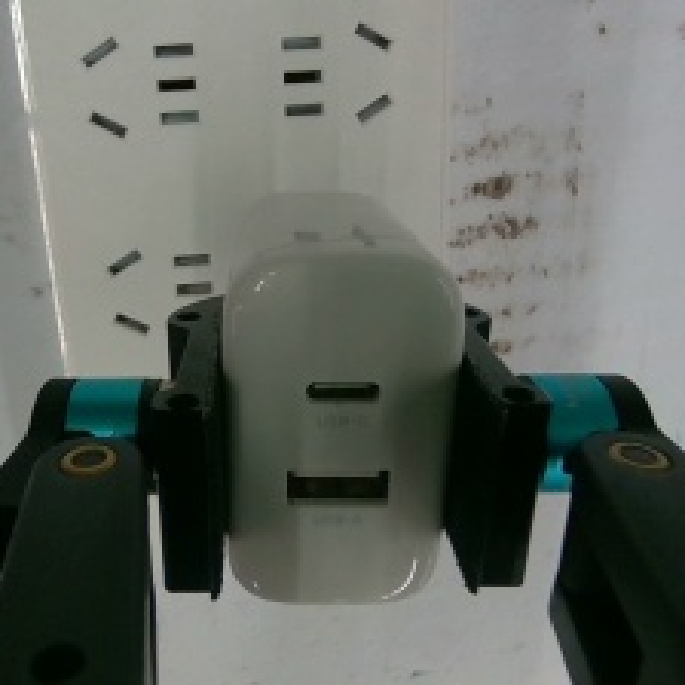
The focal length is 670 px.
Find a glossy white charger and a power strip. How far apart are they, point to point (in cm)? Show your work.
Glossy white charger: pixel (344, 423), depth ≈ 8.5 cm
Power strip: pixel (233, 136), depth ≈ 13.5 cm
Gap across the image ≈ 5.3 cm
Depth gap = 13.5 - 8.5 = 5.0 cm
Straight-line distance = √(gap across the image² + depth gap²) = √(5.3² + 5.0²) = 7.3 cm
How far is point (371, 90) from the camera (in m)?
0.135
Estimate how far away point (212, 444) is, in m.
0.081
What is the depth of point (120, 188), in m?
0.137
